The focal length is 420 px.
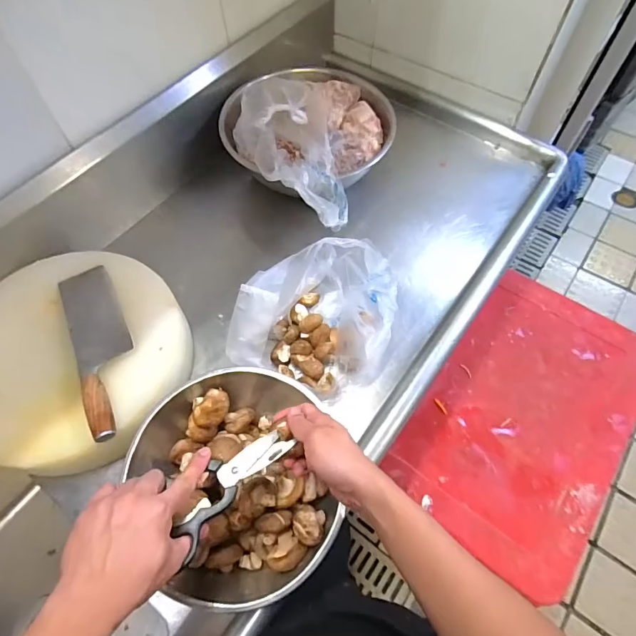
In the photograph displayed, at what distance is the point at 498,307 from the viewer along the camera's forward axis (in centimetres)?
104.0

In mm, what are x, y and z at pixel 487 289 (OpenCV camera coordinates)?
(306, -51, 753)

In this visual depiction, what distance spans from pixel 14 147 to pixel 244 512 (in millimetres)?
652

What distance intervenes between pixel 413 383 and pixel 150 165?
2.131 ft

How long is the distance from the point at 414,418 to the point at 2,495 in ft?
2.986

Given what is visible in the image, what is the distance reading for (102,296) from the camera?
67.5cm

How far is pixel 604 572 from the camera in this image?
1211 mm

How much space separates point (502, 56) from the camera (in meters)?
0.881

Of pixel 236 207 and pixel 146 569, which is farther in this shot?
pixel 236 207

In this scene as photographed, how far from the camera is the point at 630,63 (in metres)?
1.429

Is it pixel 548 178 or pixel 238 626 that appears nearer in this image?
pixel 238 626

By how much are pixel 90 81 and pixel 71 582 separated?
73.6cm

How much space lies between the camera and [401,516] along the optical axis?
39.4 cm

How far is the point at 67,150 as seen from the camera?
2.329 ft

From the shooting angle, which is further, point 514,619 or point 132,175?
point 132,175

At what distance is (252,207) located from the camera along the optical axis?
948mm

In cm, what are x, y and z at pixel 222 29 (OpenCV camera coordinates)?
(-19.0, -57.5, 83.2)

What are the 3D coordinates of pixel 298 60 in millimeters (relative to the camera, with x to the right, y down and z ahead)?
(-54, -712, 1156)

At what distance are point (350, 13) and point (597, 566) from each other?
5.398 ft

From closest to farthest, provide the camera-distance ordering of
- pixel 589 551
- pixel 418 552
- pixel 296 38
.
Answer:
1. pixel 418 552
2. pixel 296 38
3. pixel 589 551

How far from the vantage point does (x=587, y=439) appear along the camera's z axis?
87.7cm

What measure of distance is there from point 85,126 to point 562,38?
37.23 inches

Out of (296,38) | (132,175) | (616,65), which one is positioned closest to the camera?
(132,175)
